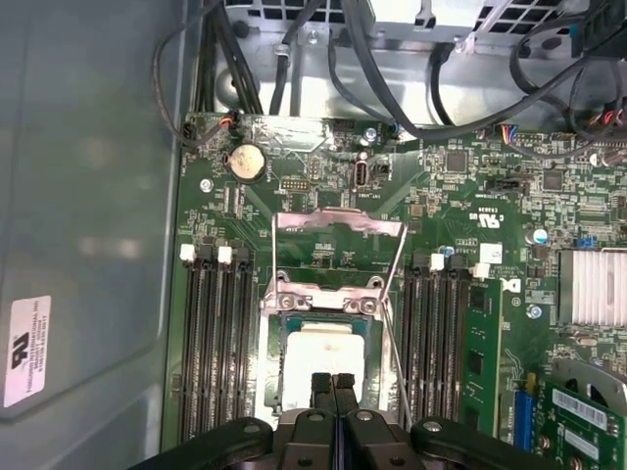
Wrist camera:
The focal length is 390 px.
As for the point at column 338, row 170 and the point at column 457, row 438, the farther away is the point at column 338, row 170.
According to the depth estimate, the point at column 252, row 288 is 22 centimeters from the camera.
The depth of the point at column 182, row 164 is 23 centimeters.
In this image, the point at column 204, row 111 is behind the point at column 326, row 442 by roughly 15 centimeters.
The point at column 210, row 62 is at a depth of 25 centimeters.
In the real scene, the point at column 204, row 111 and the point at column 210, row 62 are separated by 3 centimeters, point to point.
